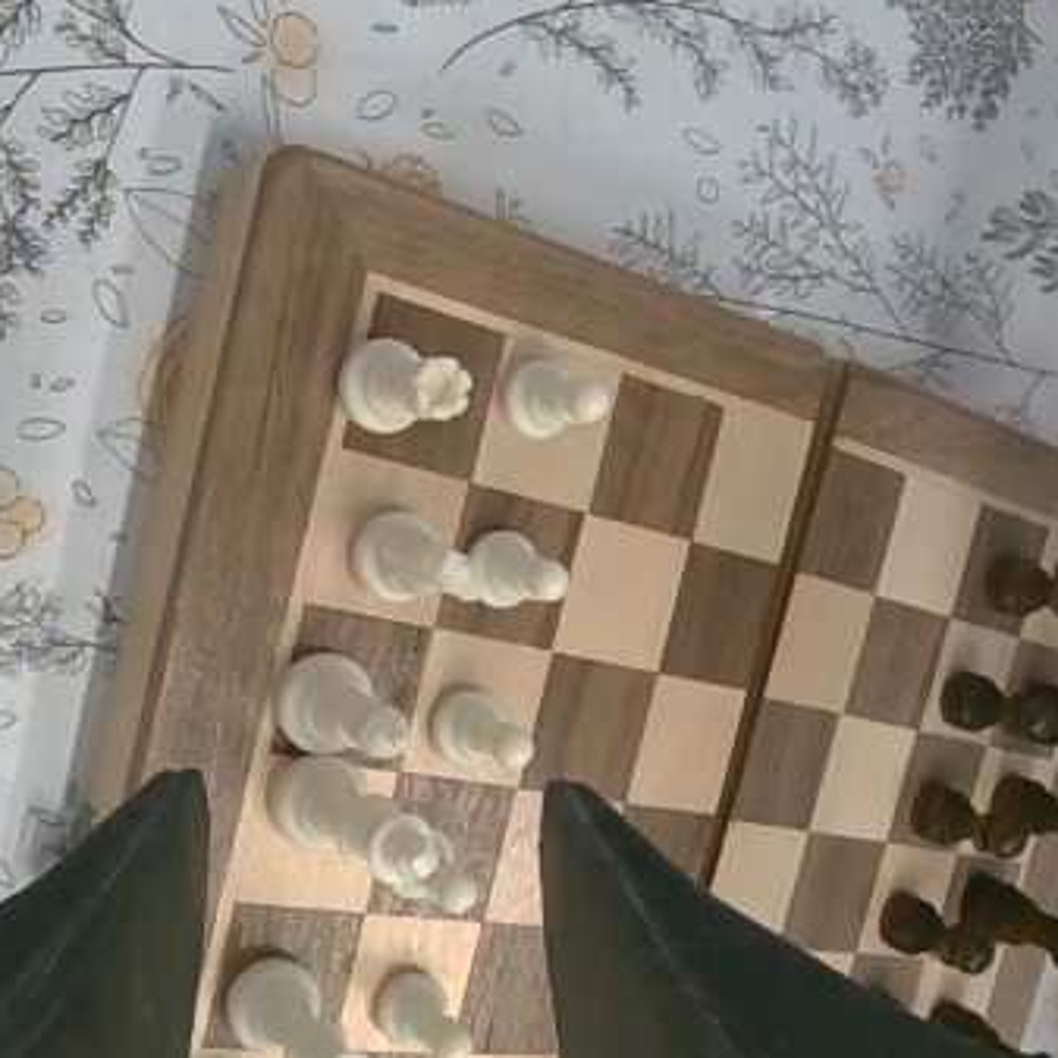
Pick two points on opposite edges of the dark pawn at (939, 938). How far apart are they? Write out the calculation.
Real span ≈ 3.0 cm
Endpoints: (882, 910), (986, 962)
Apparent span = √((986 - 882)² + (962 - 910)²) = 116 px
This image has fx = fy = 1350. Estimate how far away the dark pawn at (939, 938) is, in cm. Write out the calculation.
Distance = focal length · real span / apparent span = 1350 · 3.0 / 116 = 34.9 cm
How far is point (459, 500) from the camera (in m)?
0.274
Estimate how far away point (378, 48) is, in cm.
27.6
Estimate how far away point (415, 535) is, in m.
0.258
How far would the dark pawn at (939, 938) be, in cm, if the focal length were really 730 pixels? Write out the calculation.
Distance = focal length · real span / apparent span = 730 · 3.0 / 116 = 18.9 cm
